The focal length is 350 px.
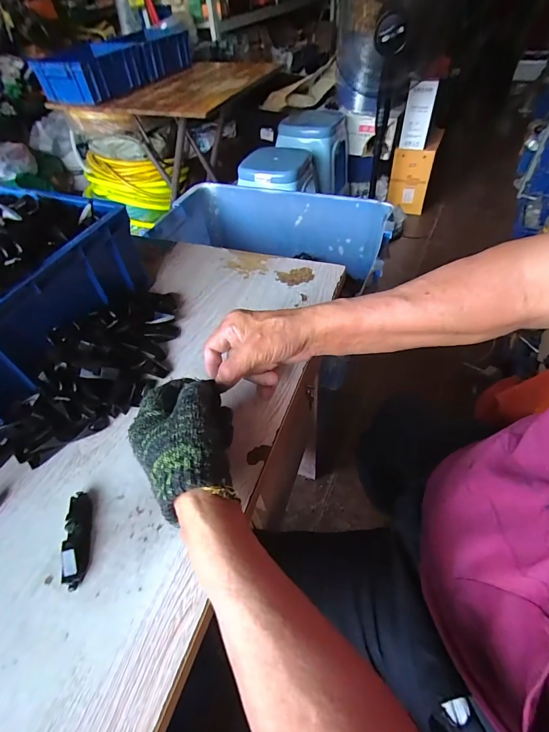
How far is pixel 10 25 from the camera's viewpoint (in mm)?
1891

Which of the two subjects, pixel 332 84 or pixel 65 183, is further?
pixel 65 183

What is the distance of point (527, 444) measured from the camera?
290mm

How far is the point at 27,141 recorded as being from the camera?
6.970ft

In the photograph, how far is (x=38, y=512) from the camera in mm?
342

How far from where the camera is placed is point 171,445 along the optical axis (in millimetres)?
275

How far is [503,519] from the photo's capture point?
0.882ft

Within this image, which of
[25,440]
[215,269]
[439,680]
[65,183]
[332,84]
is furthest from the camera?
[65,183]

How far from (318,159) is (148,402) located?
5.885 feet

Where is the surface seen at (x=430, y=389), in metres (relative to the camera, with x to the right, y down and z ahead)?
(0.569, 0.086, 1.277)

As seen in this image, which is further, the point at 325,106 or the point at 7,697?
the point at 325,106

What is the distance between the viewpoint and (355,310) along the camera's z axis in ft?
1.147

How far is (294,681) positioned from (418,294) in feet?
1.048

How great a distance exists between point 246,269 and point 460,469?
0.413 metres

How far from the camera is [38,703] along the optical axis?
252 mm

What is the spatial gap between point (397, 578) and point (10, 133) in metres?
2.841

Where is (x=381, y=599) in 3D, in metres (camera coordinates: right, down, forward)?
(0.126, 0.276, 0.411)

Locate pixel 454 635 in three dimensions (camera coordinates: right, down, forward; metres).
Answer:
(0.163, 0.245, 0.317)

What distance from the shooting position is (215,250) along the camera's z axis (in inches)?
24.03

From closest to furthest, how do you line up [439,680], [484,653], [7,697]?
[7,697] → [484,653] → [439,680]

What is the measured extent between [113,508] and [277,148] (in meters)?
1.753

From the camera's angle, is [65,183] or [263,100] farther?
[65,183]

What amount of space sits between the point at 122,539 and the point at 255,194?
822mm
